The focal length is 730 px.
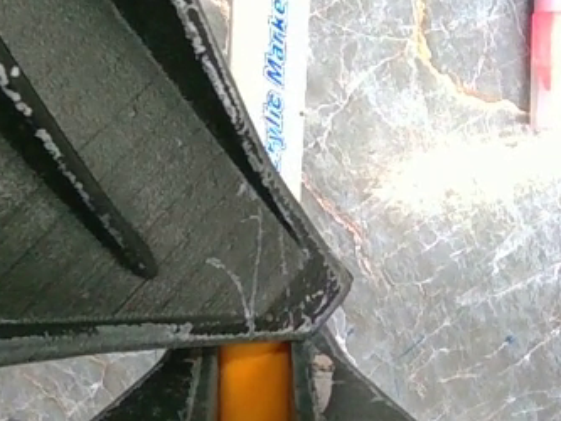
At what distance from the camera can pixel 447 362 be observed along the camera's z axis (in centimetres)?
27.7

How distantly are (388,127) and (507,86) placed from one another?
43 mm

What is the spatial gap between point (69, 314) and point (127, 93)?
2.8 cm

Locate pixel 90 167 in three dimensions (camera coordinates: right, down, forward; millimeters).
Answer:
(-22, -5, 85)

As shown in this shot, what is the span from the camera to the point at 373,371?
0.909ft

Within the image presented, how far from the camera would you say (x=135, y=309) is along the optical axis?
93 millimetres

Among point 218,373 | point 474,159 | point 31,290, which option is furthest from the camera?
point 474,159

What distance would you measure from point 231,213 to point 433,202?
0.566 ft

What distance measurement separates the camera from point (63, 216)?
8.5 centimetres

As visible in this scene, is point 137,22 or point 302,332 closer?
point 137,22

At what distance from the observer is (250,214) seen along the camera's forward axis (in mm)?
105

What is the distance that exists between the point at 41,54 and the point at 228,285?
1.62 inches

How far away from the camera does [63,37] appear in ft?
0.267

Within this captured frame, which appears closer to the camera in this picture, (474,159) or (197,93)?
(197,93)

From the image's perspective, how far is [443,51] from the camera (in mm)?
252

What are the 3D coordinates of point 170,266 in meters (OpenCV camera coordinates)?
(-0.015, 0.007, 0.096)

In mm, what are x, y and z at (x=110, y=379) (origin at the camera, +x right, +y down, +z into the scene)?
(-65, 65, 275)

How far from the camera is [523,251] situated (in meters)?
0.268

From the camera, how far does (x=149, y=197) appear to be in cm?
9.2

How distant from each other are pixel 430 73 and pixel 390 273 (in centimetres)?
7.3

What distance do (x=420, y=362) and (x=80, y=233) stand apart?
212mm

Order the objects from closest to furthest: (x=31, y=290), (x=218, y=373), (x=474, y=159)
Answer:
1. (x=31, y=290)
2. (x=218, y=373)
3. (x=474, y=159)

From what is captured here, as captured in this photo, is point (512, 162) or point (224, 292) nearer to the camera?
point (224, 292)
